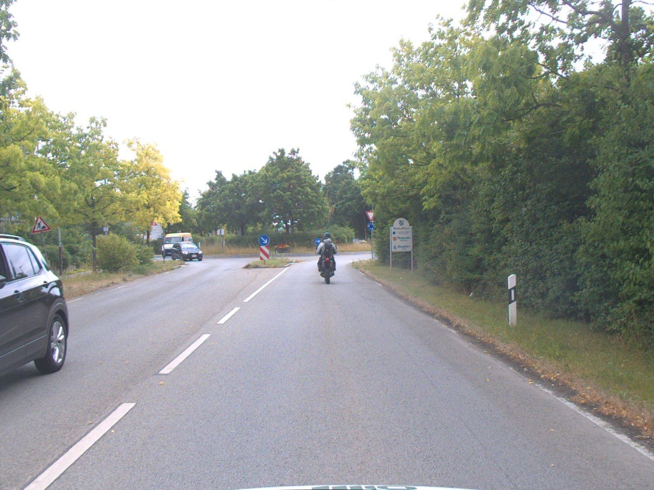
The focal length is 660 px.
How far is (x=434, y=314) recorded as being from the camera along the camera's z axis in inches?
550

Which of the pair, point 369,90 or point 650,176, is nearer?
point 650,176

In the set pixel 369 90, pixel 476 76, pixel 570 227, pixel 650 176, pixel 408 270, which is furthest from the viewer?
pixel 408 270

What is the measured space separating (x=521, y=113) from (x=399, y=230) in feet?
63.7

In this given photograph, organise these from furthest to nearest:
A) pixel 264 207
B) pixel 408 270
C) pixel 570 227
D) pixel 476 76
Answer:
pixel 264 207 → pixel 408 270 → pixel 476 76 → pixel 570 227

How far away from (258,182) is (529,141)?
51880mm

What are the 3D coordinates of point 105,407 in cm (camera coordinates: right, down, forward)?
(-200, 140, 598)

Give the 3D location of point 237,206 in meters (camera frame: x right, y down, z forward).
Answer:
(-8.90, -3.66, 65.59)

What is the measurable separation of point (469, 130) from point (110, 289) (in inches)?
592

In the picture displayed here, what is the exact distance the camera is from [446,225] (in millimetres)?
22184

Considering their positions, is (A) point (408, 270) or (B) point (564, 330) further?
(A) point (408, 270)

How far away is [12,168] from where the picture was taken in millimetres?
18843

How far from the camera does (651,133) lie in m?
8.69

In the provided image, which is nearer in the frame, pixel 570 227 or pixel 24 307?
pixel 24 307

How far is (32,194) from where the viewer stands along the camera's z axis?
21.8 m

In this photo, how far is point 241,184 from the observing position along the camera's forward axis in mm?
69497

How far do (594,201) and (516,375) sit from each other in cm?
405

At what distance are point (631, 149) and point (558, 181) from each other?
9.05 ft

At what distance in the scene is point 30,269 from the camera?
735 centimetres

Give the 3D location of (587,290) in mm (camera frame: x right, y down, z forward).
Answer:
(4224, 701, 10674)

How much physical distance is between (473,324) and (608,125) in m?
3.86

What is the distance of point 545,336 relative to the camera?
10056mm

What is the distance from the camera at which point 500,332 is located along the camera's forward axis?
410 inches
